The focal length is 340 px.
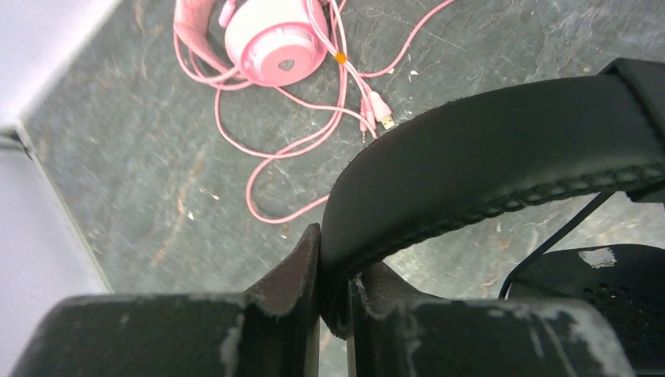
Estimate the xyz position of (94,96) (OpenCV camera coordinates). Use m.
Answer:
(-0.366, -0.139, 0.505)

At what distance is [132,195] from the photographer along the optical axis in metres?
0.484

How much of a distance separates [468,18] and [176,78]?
0.370 meters

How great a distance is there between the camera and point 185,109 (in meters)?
0.452

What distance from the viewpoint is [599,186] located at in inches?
2.38

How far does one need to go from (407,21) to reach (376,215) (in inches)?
13.49

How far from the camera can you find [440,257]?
0.355 m

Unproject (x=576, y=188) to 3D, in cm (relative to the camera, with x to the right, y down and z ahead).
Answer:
(4.3, 0.0, 6.1)

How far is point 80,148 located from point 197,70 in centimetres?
25.4

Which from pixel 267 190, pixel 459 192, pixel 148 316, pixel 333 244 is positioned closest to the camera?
pixel 148 316

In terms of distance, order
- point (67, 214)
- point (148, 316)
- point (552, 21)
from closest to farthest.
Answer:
point (148, 316)
point (552, 21)
point (67, 214)

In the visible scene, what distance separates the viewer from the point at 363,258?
0.280 feet

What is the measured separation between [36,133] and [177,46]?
31.4 centimetres

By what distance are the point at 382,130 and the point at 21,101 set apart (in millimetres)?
601

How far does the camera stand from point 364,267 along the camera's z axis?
0.088 metres

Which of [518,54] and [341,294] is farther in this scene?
[518,54]

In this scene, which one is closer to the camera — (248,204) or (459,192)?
(459,192)

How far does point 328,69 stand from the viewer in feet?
1.279

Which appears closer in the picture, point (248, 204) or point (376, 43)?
point (376, 43)

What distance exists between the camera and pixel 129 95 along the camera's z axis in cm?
48.3

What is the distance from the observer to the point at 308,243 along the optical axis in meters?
0.109

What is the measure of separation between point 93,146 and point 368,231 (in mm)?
572

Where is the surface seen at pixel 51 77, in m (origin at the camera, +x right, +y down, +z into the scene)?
(-0.456, -0.178, 0.533)
